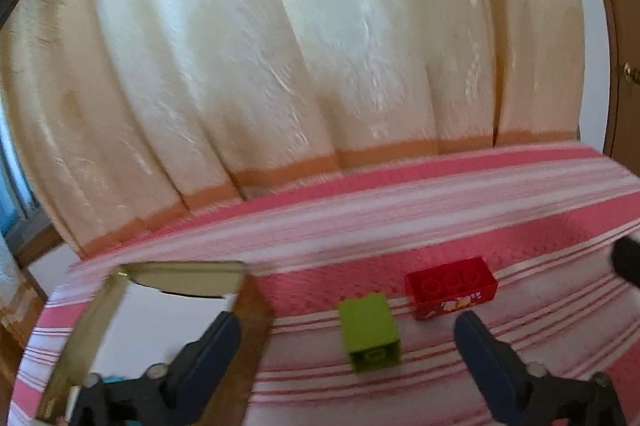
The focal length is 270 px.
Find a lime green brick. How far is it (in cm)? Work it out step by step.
Location: (371, 337)
Endpoints: (342, 340), (396, 325)
Apparent span = √((396 − 342)² + (340 − 325)²) = 56 px
Real span ≈ 3.3 cm
Distance = focal length × real span ÷ apparent span = 270 × 3.3 ÷ 56 = 15.9 cm
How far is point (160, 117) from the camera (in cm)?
26.3
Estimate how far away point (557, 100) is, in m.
0.338
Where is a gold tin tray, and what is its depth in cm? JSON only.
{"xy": [182, 276], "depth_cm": 21.8}
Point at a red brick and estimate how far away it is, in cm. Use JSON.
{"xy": [450, 287], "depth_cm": 17.6}
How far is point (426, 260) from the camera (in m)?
0.228
